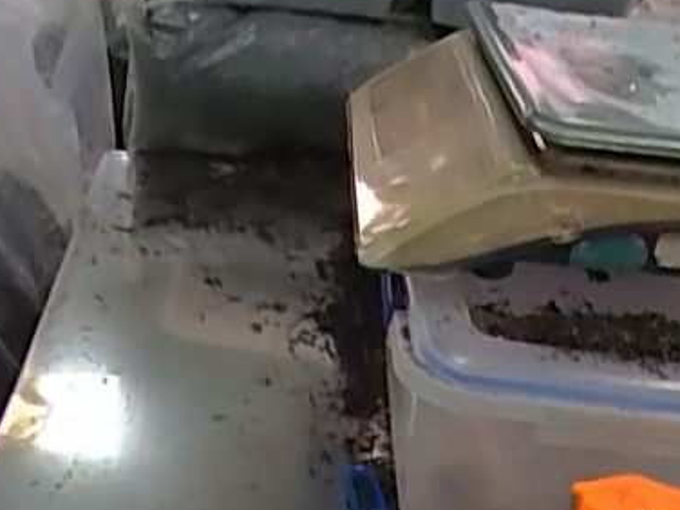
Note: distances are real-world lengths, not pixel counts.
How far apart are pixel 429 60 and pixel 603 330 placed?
30.9 centimetres

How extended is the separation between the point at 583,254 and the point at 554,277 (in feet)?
0.14

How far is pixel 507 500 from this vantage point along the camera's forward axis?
2.149ft

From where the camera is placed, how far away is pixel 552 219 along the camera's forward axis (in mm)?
646

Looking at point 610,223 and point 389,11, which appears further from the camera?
point 389,11

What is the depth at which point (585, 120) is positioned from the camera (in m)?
0.60

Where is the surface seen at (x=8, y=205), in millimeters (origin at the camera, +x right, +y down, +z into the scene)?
(-330, -49, 1018)

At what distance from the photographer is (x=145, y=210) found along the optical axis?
1083mm

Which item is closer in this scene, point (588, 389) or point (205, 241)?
point (588, 389)

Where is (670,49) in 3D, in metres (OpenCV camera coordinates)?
(0.259, -0.161, 0.788)

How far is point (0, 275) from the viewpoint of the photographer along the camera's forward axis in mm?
1018

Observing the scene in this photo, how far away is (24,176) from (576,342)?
61.7 centimetres

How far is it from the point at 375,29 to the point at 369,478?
2.115 feet

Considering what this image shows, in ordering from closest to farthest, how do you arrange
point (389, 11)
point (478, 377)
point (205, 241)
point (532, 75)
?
point (478, 377) → point (532, 75) → point (205, 241) → point (389, 11)

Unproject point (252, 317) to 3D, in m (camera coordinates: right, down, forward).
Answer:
(-0.080, 0.057, 0.928)

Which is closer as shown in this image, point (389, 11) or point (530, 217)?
point (530, 217)

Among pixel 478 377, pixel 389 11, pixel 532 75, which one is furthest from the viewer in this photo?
pixel 389 11

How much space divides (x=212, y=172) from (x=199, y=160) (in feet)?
0.07

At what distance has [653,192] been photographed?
0.60 m

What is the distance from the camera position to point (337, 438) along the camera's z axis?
2.516 ft

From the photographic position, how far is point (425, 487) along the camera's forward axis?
666 millimetres

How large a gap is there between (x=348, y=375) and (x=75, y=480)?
24.0 centimetres

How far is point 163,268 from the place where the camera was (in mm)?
1035
